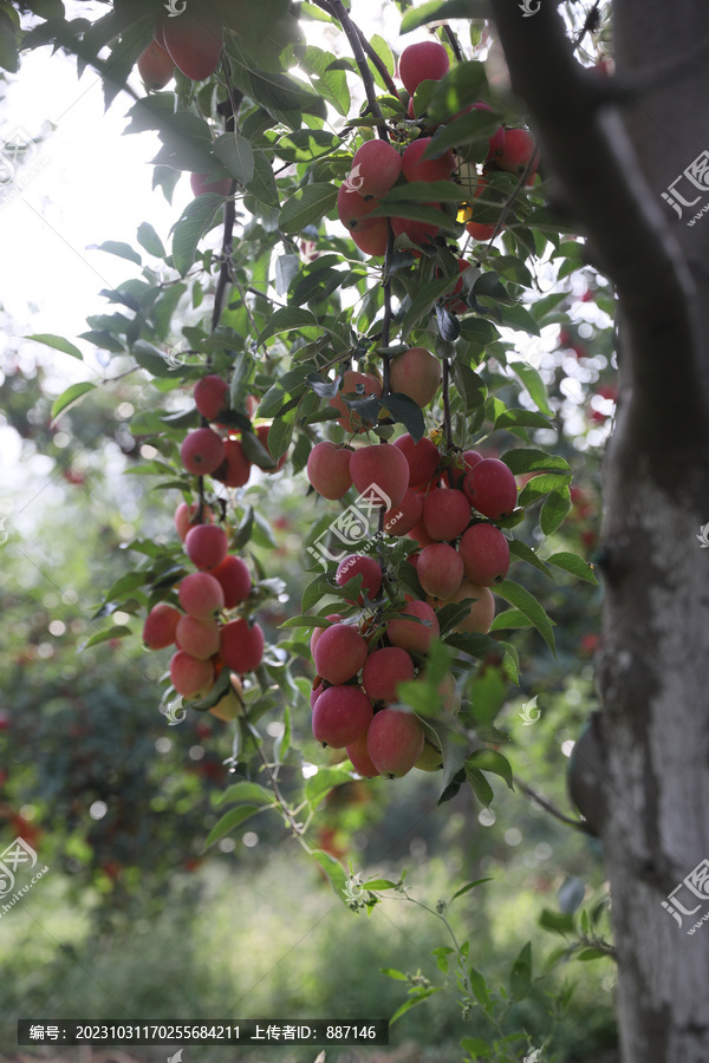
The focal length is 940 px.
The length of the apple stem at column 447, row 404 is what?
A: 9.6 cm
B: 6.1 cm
B
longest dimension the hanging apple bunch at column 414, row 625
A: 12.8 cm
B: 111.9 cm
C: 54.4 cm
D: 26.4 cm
D
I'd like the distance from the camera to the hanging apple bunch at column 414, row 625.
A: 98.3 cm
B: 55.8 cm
B
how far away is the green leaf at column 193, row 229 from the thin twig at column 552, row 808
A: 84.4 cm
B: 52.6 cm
B
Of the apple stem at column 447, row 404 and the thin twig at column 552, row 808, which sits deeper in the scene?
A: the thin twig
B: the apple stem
A
